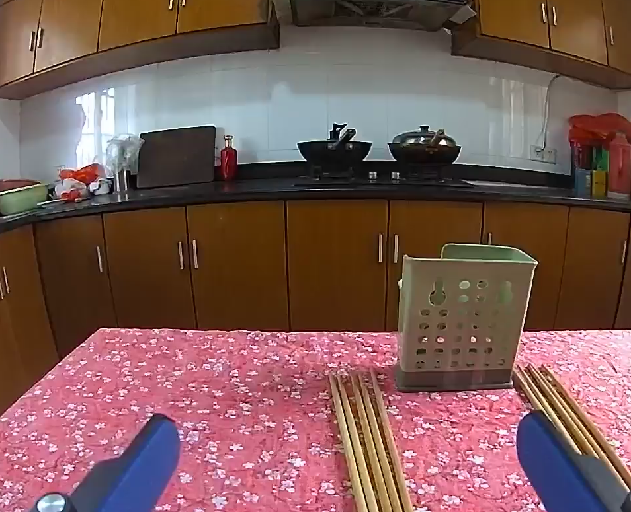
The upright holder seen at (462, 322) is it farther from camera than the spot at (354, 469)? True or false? True
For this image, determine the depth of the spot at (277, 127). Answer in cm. 199.0 centimetres
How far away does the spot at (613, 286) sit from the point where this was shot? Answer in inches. 61.1 inches
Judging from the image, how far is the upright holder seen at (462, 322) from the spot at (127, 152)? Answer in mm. 1990 millimetres
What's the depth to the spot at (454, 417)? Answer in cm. 34.8 centimetres
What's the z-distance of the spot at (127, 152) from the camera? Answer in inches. 75.0 inches
